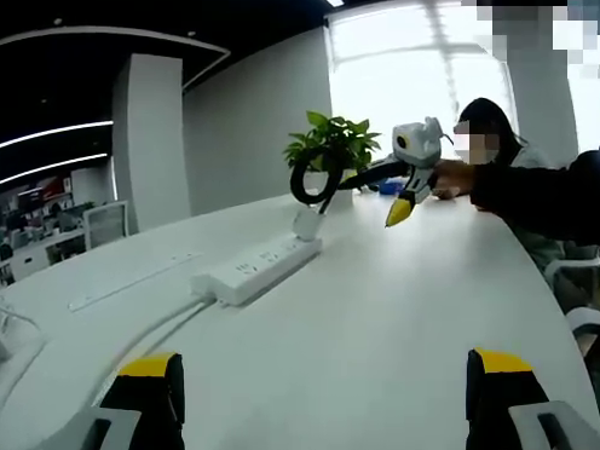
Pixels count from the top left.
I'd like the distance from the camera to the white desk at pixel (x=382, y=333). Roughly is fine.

That's 8 inches.

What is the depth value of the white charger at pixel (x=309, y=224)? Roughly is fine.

Its depth is about 16 inches.

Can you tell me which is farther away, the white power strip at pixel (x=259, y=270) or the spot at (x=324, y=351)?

The white power strip at pixel (x=259, y=270) is the more distant one.

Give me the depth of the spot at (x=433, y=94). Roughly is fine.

The depth is 72 inches.

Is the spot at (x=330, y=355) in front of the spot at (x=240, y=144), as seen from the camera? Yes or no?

yes

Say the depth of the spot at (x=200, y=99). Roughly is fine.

That's 141 inches.

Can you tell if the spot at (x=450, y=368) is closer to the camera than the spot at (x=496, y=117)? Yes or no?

yes

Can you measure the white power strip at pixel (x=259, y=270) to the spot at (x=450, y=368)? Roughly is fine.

The distance is about 9 inches.

